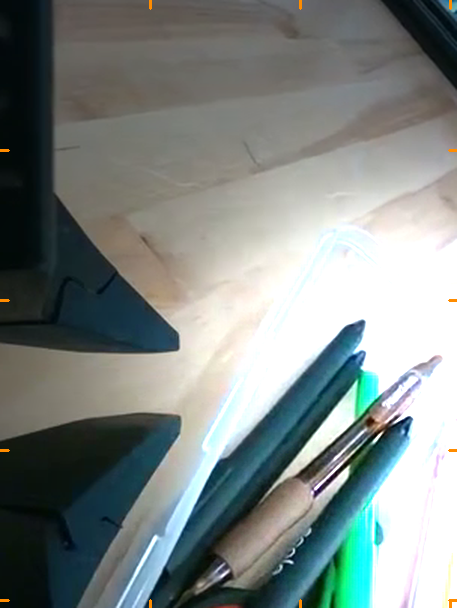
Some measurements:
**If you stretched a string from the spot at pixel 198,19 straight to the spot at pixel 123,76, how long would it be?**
8.9 cm.

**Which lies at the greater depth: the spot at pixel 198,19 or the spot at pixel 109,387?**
The spot at pixel 198,19.

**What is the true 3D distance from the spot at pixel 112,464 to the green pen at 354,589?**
9.2 cm.

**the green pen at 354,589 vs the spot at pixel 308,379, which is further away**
The spot at pixel 308,379.

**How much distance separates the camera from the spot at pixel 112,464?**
7.4 cm.

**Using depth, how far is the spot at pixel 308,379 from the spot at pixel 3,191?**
15.6 cm.

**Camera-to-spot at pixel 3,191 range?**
3.5 cm.

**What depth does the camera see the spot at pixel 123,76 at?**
23.1 cm.

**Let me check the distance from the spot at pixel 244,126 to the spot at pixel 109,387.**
16.5 cm.

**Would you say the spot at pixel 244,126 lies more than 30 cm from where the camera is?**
No.

